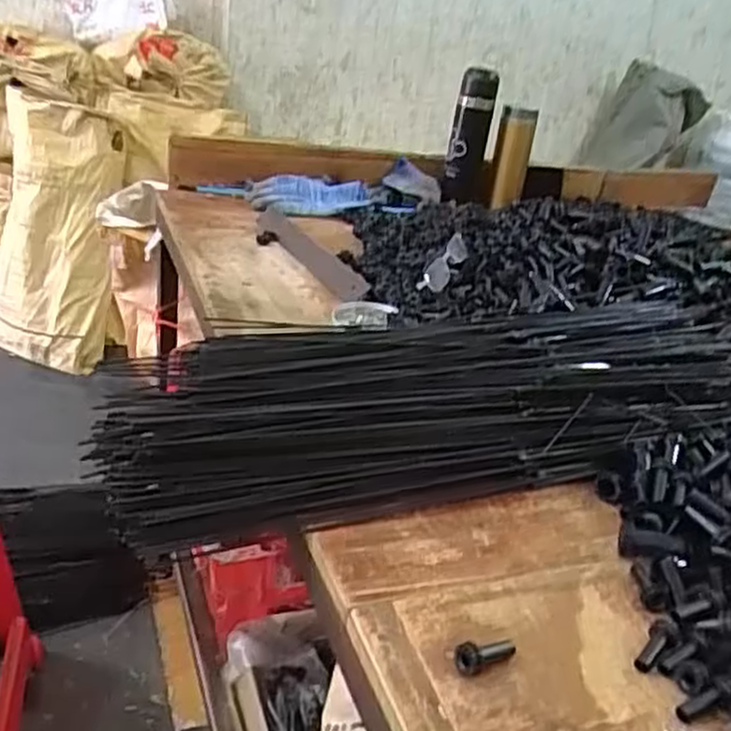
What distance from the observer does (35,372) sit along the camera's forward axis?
1966 mm

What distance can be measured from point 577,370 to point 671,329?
0.489ft

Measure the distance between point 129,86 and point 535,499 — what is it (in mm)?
1813

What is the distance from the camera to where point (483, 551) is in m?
0.533

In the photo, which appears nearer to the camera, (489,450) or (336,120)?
(489,450)

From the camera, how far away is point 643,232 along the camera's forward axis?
1088 mm

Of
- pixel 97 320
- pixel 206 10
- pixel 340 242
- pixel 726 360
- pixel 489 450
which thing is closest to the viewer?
pixel 489 450

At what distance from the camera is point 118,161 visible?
186.5 cm

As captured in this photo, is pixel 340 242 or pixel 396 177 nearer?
pixel 340 242

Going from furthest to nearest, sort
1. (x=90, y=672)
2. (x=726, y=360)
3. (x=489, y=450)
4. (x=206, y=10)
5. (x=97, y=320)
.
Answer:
1. (x=206, y=10)
2. (x=97, y=320)
3. (x=90, y=672)
4. (x=726, y=360)
5. (x=489, y=450)

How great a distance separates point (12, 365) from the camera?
200.2 centimetres

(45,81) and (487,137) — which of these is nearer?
(487,137)

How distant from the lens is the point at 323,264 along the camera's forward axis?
98.2cm

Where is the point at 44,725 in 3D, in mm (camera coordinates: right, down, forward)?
(-489, 549, 1143)

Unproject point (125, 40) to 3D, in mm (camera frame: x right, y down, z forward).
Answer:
(-685, -925, 2136)

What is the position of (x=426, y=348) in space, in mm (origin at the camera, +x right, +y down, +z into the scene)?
(54, -15, 663)

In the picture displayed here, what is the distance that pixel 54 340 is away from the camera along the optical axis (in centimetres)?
195.2

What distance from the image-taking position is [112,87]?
2.002m

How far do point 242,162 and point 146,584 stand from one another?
0.767 m

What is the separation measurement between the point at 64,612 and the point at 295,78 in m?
1.895

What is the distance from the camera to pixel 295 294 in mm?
881

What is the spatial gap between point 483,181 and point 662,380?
2.359ft

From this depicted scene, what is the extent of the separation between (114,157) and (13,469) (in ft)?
2.589
